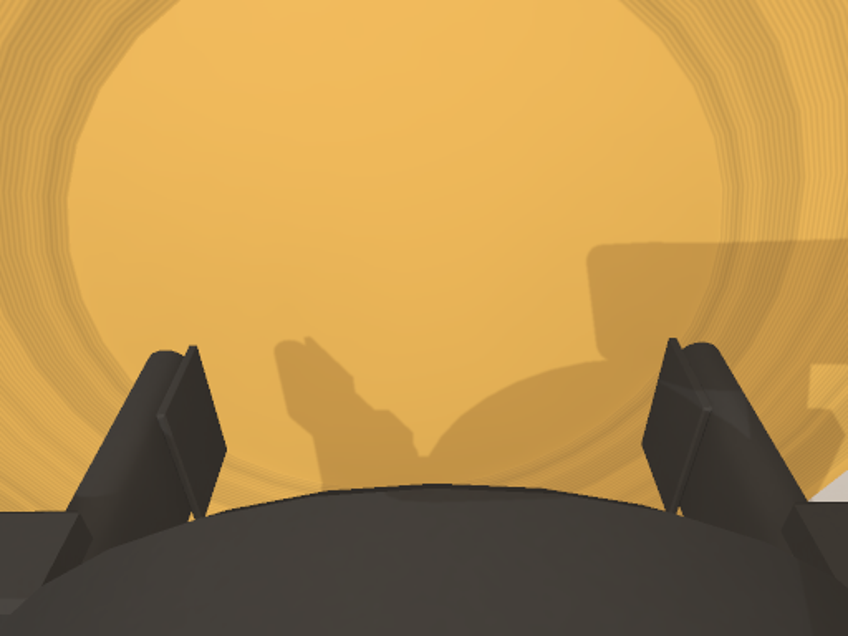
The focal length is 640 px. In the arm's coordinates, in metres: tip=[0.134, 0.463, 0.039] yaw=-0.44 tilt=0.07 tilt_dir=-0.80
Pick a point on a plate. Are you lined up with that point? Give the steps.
Plate: pixel (419, 232)
Spot straight below the gripper: (422, 303)
Offset right in the picture ≈ -0.001 m
Offset up in the picture ≈ 0.016 m
Picture right, in the arm's axes = (cos(yaw), sin(yaw)) = (cos(-0.44), sin(-0.44)) = (0.905, -0.426)
Picture up, in the arm's axes = (-sin(yaw), cos(yaw)) = (0.426, 0.905)
Move = offset right × picture right + offset up × picture up = -0.001 × (0.905, -0.426) + 0.016 × (0.426, 0.905) = (0.006, 0.015) m
New position = tip + move = (0.134, 0.463) + (0.006, 0.015) = (0.140, 0.478) m
Length of the move = √(0.006² + 0.015²) = 0.016 m
Lined up (within 0.02 m)? 0.016 < 0.02, so yes
